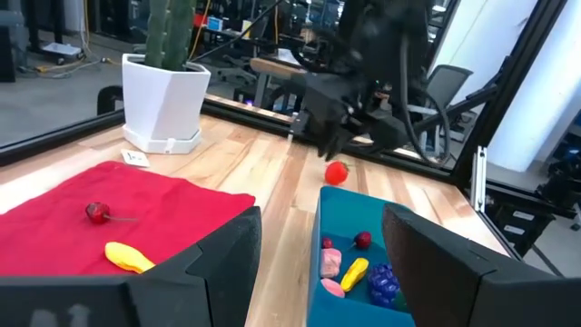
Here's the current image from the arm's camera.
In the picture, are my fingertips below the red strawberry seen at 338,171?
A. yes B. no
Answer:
A
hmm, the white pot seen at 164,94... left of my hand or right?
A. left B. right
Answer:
A
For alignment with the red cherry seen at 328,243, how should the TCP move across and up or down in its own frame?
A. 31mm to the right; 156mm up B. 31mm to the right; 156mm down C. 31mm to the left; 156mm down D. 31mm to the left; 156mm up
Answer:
B
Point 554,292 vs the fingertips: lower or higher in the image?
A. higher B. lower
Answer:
B
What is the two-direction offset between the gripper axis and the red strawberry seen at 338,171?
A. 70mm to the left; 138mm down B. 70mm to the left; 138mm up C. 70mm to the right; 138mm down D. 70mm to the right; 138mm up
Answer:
C
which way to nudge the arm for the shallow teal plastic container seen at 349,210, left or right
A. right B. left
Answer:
A
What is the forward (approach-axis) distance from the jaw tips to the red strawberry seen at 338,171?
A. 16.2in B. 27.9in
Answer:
A
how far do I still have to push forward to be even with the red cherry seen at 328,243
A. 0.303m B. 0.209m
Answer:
B
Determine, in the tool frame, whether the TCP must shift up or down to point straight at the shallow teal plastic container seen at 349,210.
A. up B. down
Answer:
B
